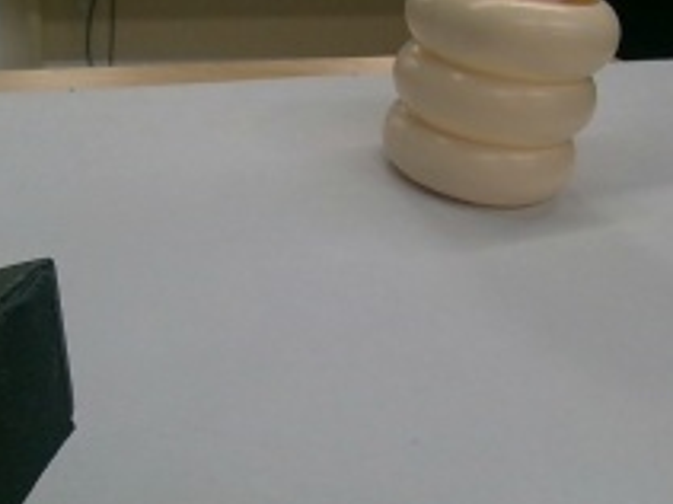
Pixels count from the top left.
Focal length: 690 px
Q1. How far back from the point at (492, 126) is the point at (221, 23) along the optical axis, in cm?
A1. 129.9 cm

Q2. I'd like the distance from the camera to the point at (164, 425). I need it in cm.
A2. 19.8 cm

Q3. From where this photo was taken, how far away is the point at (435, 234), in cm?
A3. 32.1 cm

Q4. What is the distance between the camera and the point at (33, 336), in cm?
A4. 8.3 cm

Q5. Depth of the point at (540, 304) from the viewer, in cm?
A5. 28.1 cm

